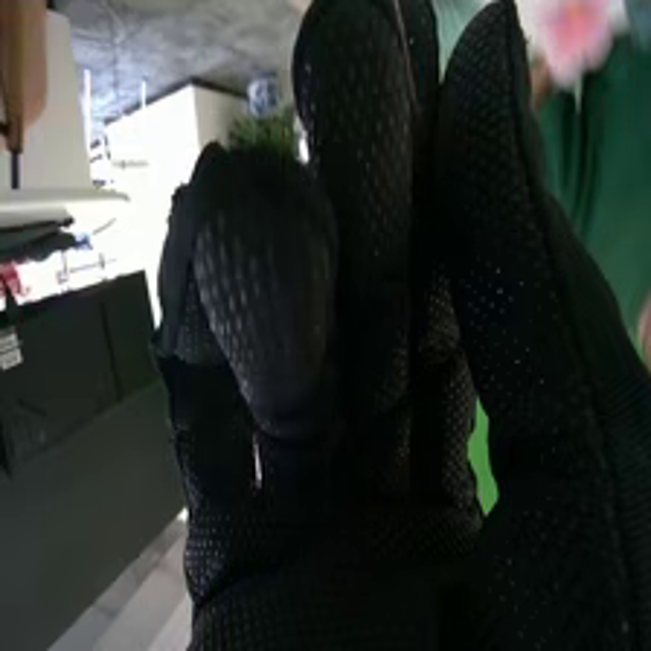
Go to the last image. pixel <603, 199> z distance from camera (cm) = 66.6
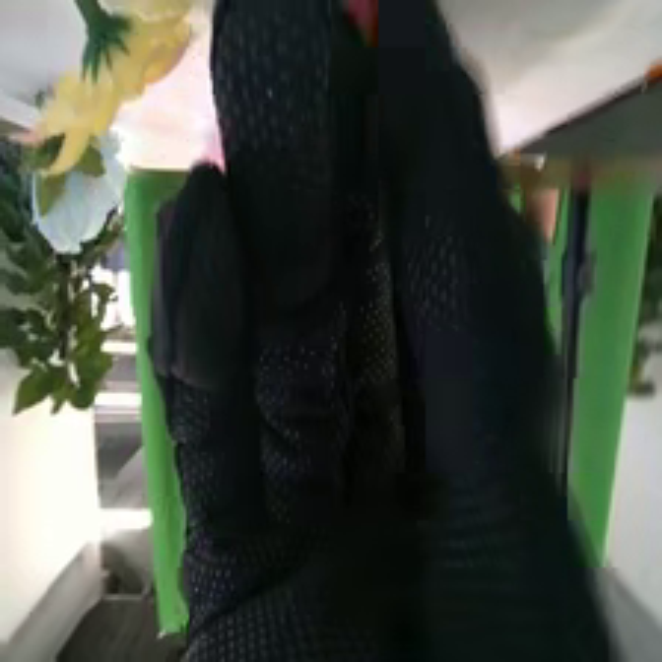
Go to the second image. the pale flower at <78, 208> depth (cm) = 15.4
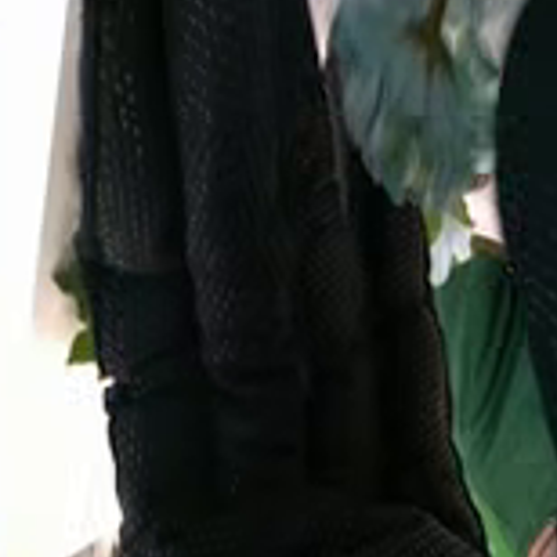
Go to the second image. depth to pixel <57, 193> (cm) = 14.9
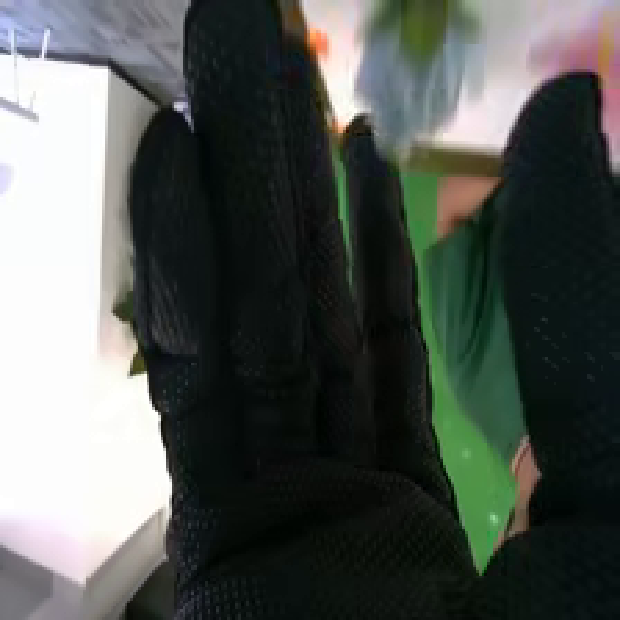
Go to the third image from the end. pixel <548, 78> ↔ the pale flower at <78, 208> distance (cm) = 20.1
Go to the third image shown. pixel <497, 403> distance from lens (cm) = 72.3
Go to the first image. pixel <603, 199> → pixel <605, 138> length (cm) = 6.8
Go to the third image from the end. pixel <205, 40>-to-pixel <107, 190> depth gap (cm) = 5.8
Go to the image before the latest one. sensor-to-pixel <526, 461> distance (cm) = 69.3
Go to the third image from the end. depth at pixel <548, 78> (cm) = 12.0
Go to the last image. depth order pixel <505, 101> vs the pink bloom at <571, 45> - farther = pixel <505, 101>
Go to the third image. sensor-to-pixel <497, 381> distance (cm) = 72.0
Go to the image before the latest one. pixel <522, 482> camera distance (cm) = 69.7
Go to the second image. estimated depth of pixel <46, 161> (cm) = 14.9
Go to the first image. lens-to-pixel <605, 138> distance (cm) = 65.5
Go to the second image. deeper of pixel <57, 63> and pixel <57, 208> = pixel <57, 208>
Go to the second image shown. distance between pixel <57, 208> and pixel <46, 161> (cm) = 1.3
